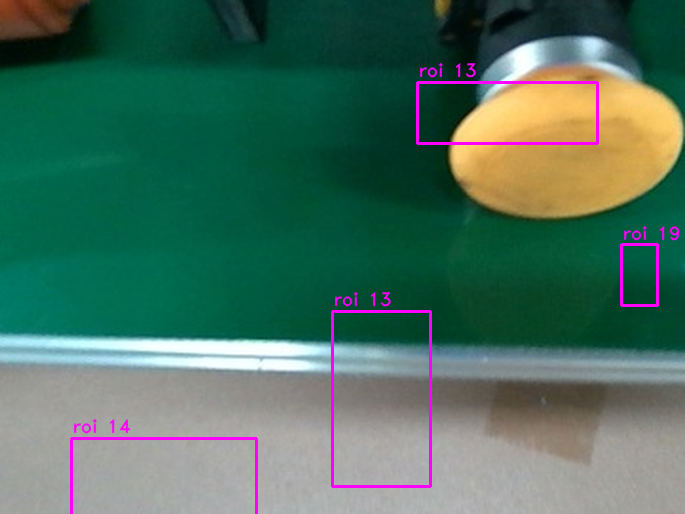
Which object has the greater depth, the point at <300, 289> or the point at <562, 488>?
the point at <562, 488>
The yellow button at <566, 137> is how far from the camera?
roughly 13.0 cm
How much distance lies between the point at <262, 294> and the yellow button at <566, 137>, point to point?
roughly 6.2 cm
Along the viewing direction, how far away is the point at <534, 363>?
roughly 12.8 cm
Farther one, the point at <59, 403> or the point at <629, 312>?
the point at <59, 403>
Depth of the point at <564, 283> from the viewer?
roughly 13.1 cm
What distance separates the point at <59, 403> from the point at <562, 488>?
roughly 13.8 cm
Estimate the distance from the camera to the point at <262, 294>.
roughly 13.7 cm
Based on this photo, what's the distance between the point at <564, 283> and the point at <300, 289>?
roughly 4.8 cm
